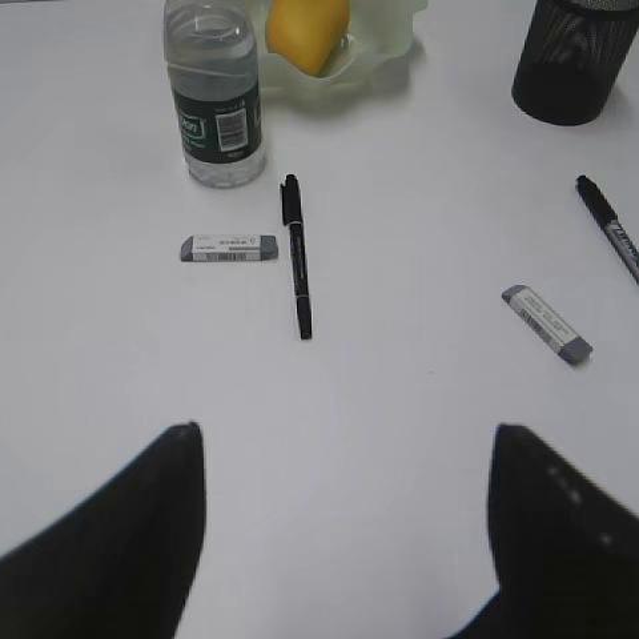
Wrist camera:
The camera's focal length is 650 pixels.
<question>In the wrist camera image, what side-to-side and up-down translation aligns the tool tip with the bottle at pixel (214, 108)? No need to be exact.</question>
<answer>3 in to the left / 1 in up</answer>
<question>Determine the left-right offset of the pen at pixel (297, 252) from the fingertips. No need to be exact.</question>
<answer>1 in to the left</answer>
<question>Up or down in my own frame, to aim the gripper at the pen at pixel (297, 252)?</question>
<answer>down</answer>
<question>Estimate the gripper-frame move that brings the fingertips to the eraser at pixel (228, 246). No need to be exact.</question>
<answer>3 in to the left / 2 in down / 13 in forward</answer>
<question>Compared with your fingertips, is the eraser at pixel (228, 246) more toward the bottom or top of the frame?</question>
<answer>top</answer>
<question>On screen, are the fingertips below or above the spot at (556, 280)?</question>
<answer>below</answer>
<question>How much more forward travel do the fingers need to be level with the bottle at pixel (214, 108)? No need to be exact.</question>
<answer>about 14 in</answer>
